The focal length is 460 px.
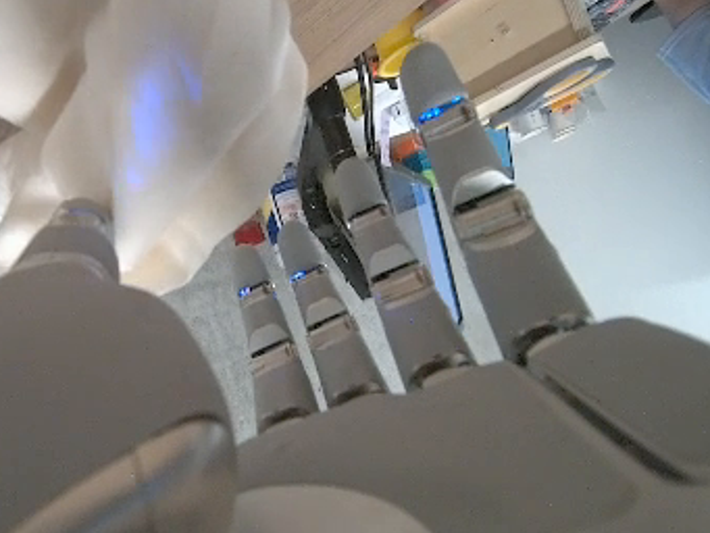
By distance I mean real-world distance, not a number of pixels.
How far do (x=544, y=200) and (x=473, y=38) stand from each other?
1.70 metres

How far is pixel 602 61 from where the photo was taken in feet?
1.77

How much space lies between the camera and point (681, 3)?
47.94 inches

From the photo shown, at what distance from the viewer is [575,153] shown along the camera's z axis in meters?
2.03

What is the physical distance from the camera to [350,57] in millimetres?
517

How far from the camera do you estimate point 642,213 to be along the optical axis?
195.0 cm

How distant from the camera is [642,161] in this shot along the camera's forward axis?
6.317 feet

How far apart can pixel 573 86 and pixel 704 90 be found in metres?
0.89

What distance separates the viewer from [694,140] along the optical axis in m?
1.84

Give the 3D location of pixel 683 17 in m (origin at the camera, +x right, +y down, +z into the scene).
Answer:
(0.675, -0.490, 1.228)

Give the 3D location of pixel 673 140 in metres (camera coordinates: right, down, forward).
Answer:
(1.009, -0.380, 1.874)

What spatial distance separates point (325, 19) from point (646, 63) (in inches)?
70.57

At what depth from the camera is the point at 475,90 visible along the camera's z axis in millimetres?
541

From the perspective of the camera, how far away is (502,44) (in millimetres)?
522

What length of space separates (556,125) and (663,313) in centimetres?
71.9

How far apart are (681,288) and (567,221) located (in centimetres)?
40.2

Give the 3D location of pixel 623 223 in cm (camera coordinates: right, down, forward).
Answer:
(92.6, -13.7, 198.9)
